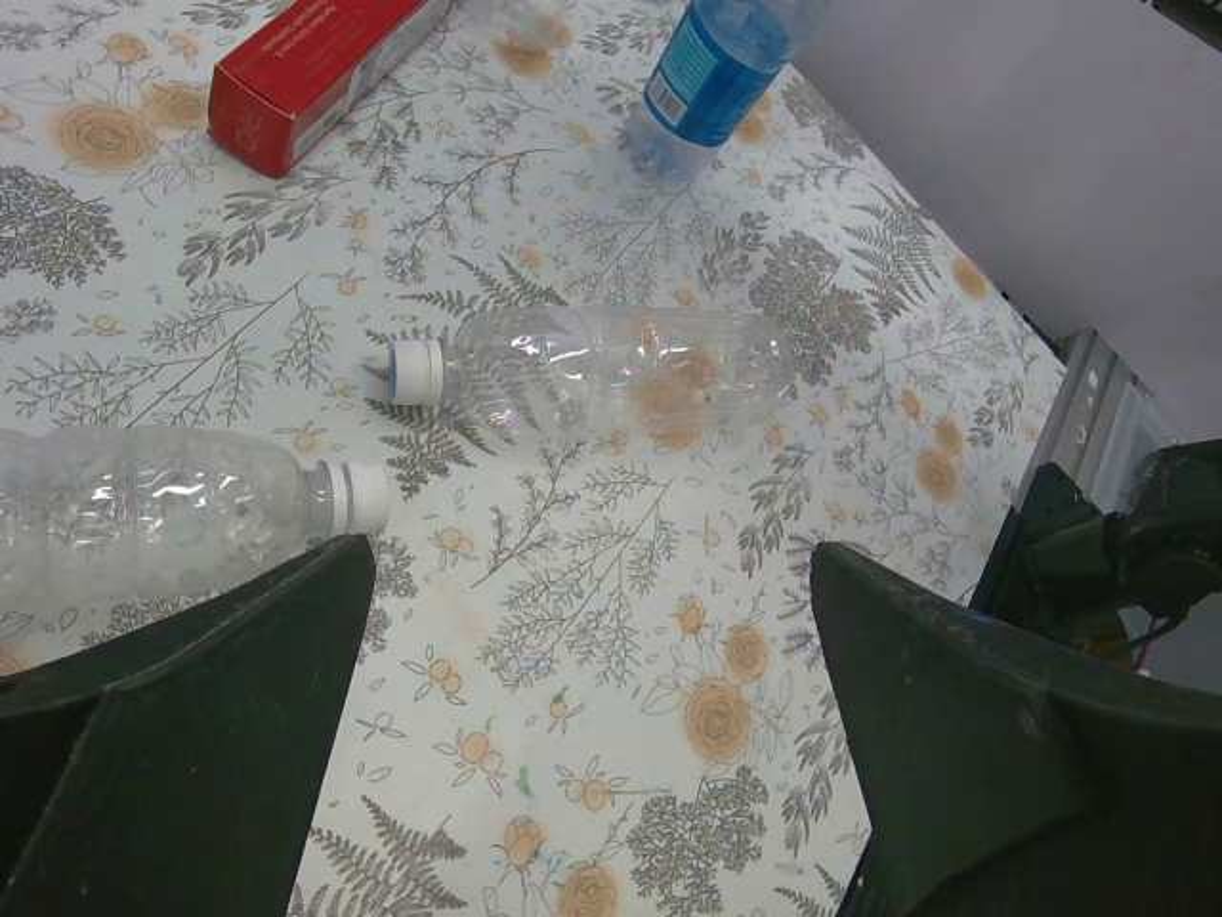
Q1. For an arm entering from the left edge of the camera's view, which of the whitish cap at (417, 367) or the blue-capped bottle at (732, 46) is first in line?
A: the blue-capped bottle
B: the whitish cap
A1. B

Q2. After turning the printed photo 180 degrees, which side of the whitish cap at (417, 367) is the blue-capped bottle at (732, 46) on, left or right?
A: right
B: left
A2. B

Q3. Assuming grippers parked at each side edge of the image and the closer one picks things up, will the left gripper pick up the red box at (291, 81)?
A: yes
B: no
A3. A

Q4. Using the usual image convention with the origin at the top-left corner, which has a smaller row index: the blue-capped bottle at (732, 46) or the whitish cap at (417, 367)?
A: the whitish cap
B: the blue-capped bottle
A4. B

